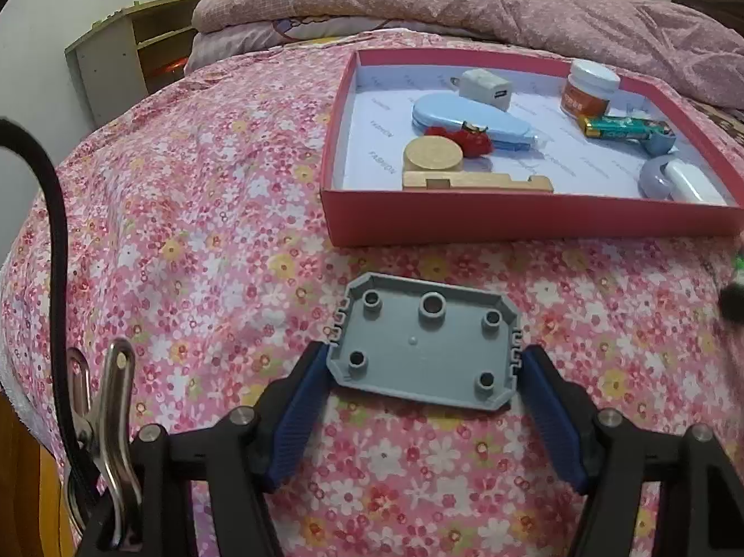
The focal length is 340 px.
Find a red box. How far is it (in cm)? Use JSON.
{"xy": [537, 220], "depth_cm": 14.1}
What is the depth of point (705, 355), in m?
0.12
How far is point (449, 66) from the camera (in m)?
0.24
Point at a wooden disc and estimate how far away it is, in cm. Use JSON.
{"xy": [432, 156], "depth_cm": 16.8}
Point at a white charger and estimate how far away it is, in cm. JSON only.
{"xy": [484, 90], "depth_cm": 20.3}
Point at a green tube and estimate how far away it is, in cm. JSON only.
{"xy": [626, 126], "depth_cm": 20.5}
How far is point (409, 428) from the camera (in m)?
0.11
